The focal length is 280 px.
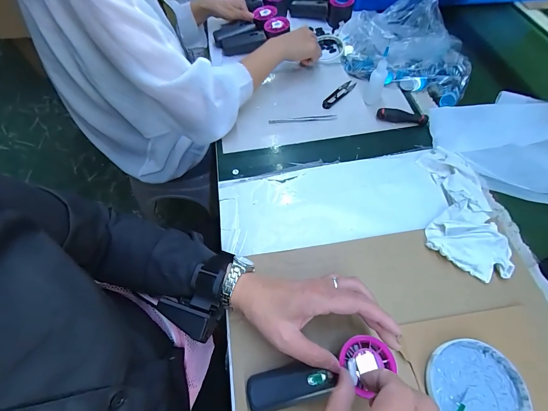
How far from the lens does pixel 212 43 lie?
675 millimetres

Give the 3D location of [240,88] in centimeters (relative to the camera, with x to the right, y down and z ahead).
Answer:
(-6.0, -20.7, 50.2)

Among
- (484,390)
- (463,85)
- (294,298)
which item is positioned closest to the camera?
(294,298)

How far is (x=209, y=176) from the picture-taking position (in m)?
0.83

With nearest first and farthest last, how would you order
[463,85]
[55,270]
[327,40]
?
[55,270]
[463,85]
[327,40]

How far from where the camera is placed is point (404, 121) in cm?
54.0

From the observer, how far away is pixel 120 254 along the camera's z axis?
0.32 meters

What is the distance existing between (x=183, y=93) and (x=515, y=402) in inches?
23.31

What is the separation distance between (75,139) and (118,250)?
1.57m

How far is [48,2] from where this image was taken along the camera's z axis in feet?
1.35

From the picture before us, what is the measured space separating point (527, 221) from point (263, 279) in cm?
41.7

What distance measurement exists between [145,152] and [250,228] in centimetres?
37.2

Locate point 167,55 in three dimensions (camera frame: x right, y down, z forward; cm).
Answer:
(-16.4, -23.1, 43.4)

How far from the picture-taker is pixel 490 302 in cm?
36.8

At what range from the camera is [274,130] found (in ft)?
1.77

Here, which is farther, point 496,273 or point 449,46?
point 449,46

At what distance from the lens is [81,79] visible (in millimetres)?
510

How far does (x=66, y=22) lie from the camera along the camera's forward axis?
42.6cm

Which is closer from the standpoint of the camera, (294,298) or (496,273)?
(294,298)

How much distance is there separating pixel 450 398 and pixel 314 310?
0.19 m

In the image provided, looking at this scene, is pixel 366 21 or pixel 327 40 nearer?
pixel 366 21

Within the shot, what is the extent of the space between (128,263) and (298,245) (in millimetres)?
224

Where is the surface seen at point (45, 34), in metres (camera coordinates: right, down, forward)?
(-0.374, -0.280, 0.462)
